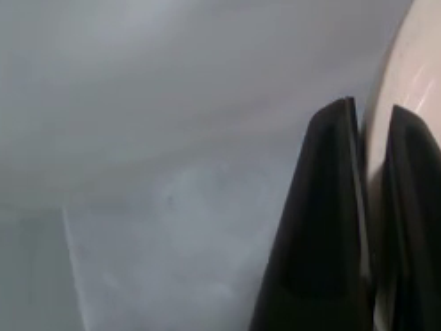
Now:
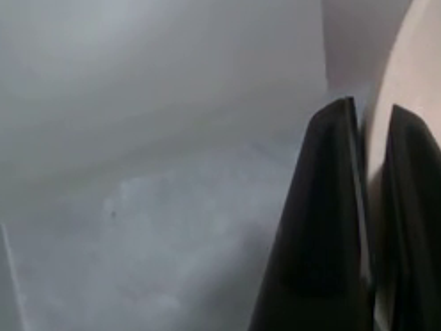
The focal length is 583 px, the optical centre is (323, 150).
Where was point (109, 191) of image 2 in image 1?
[166, 177]
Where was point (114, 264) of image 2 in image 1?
[170, 249]
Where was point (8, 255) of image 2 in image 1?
[66, 236]
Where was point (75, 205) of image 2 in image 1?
[133, 190]
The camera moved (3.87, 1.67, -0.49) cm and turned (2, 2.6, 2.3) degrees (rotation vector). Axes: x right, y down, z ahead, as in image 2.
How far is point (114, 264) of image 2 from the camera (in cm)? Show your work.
Same point in image 1: (170, 249)
Lens distortion: small
With the camera's turn undone = (170, 249) rotated by (-2, -2.6, -2.3) degrees = (145, 278)
Shift in x = 145 − 114 = 31 px
Pixels from centre = 145 − 323 = -178 px
Depth = (focal length × move right − pixels from centre × move ahead) / shift = (583 × 3.87 − (-178) × (-0.49)) / 31 = (2256.21 − 87.22) / 31 = 2168.99 / 31 = 70.0 cm
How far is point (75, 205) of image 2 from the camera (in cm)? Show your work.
Same point in image 1: (133, 190)
Lens distortion: small
With the camera's turn undone = (133, 190) rotated by (-2, -2.6, -2.3) degrees = (105, 220)
Shift in x = 105 − 75 = 30 px
Pixels from centre = 105 − 323 = -218 px
Depth = (focal length × move right − pixels from centre × move ahead) / shift = (583 × 3.87 − (-218) × (-0.49)) / 30 = (2256.21 − 106.82) / 30 = 2149.39 / 30 = 71.6 cm
